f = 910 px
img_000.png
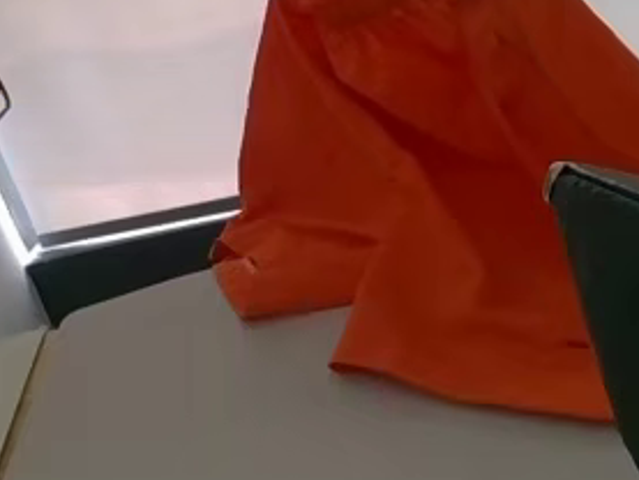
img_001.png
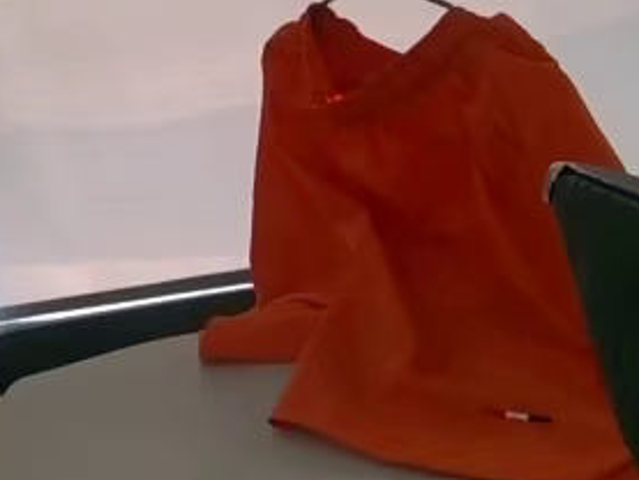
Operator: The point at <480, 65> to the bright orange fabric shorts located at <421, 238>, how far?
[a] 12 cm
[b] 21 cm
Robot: a
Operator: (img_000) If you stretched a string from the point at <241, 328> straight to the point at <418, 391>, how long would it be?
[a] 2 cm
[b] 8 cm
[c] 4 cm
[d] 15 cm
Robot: d
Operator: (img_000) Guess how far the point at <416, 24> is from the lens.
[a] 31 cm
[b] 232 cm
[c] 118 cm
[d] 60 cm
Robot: d
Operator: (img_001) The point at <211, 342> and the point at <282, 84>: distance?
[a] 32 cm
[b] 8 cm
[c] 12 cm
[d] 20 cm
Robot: d
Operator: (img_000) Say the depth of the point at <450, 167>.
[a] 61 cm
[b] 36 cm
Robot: a
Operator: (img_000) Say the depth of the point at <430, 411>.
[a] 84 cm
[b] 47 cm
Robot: b
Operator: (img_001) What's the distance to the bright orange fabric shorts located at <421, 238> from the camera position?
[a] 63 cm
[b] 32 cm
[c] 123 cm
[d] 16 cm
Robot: a
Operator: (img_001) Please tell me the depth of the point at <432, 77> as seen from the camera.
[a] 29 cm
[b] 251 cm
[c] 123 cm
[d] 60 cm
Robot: d
